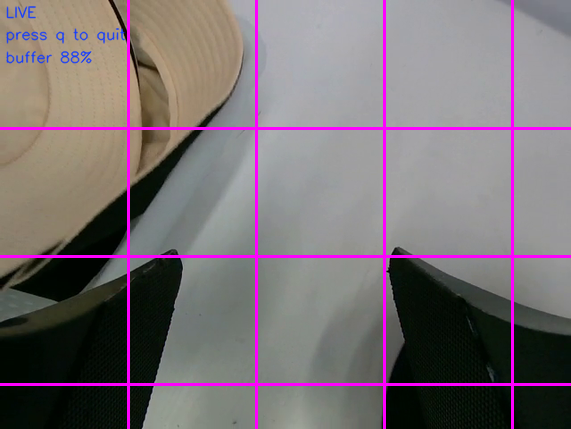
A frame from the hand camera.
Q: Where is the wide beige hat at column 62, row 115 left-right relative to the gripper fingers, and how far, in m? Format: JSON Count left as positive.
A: {"left_m": 0.16}
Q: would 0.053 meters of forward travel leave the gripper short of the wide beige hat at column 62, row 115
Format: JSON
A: {"value": true}
